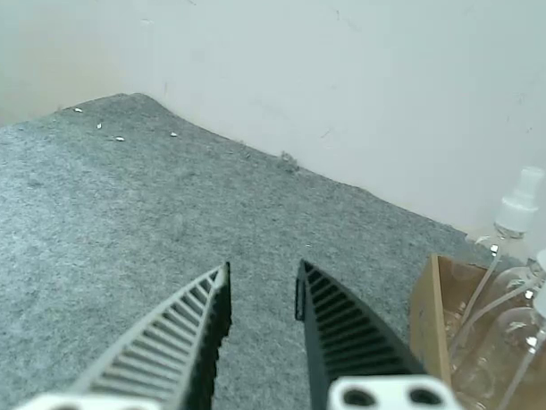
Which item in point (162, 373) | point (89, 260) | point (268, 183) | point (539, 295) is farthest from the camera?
point (268, 183)

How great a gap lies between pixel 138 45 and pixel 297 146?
253 millimetres

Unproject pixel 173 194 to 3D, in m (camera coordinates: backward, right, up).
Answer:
(-0.359, -0.088, 0.009)

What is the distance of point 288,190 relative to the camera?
394mm

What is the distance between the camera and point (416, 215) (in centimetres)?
40.4

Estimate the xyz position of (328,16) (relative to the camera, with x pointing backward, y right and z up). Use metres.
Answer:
(-0.417, 0.057, 0.193)

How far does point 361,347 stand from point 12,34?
74.7 cm

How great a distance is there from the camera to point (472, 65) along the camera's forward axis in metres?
0.38

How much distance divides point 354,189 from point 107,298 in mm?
258

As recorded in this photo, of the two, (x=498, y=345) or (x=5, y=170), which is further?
(x=5, y=170)

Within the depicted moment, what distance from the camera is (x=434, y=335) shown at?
0.24 metres

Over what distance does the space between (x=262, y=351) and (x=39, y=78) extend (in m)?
0.60

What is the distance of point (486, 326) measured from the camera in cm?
24.6

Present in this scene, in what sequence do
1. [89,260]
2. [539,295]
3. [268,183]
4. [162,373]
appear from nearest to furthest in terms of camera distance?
[162,373], [539,295], [89,260], [268,183]

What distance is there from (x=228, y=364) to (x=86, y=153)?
0.25 m

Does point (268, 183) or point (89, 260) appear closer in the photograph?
point (89, 260)

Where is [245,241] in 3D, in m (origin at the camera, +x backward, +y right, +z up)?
(-0.327, -0.023, -0.029)

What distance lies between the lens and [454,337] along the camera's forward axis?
267mm

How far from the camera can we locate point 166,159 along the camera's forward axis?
1.312 feet

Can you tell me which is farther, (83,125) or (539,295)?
(83,125)

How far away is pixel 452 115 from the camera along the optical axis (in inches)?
15.83

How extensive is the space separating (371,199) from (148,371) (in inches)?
13.62

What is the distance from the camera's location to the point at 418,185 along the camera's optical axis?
17.49 inches
